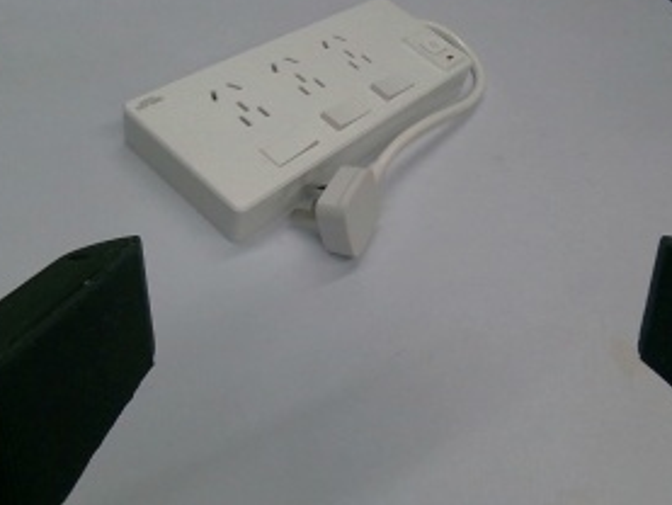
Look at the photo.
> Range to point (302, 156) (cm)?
Roughly 26.5 cm
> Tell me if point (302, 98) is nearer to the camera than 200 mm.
No
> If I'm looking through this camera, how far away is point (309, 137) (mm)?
Roughly 272 mm
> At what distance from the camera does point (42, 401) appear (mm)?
Roughly 67 mm
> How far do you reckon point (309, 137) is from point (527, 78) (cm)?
Roughly 21.8 cm
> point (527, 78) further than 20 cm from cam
Yes
